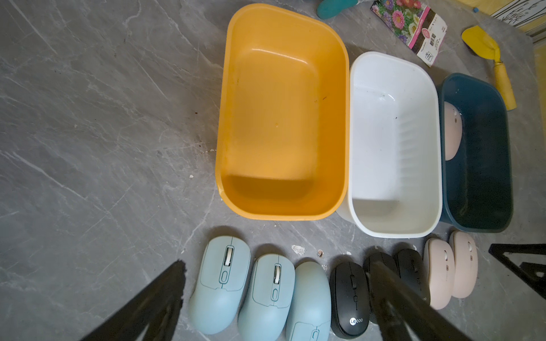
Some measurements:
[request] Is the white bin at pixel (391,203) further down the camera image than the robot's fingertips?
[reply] No.
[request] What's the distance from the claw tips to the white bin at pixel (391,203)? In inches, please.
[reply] Around 12.3in to the white bin at pixel (391,203).
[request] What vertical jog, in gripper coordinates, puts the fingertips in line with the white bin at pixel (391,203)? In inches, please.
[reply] Shift 4.6in down.
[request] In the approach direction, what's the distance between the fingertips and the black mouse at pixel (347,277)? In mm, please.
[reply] Something like 115mm.
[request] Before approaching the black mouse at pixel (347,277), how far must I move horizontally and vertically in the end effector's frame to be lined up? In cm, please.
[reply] The gripper should go 10.6cm right and 17.2cm down.
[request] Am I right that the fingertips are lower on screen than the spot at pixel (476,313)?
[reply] No.
